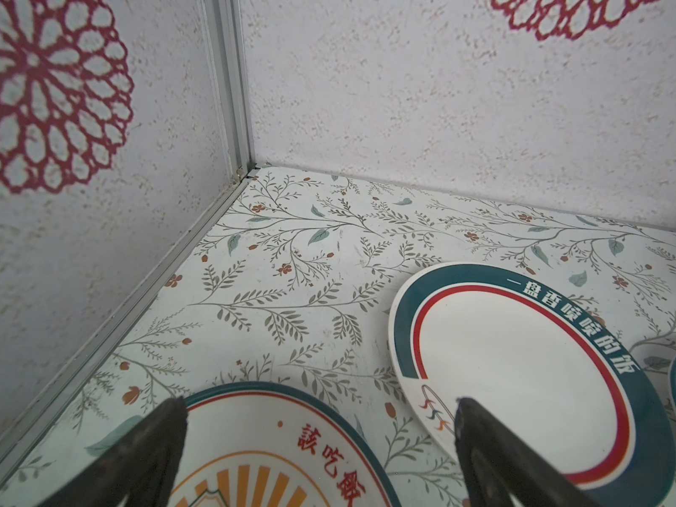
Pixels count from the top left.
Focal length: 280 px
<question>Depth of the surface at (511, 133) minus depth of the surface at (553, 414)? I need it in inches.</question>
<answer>6.8</answer>
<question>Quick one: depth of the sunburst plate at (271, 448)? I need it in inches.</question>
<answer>6.8</answer>
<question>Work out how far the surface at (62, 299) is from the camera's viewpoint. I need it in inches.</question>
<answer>9.2</answer>
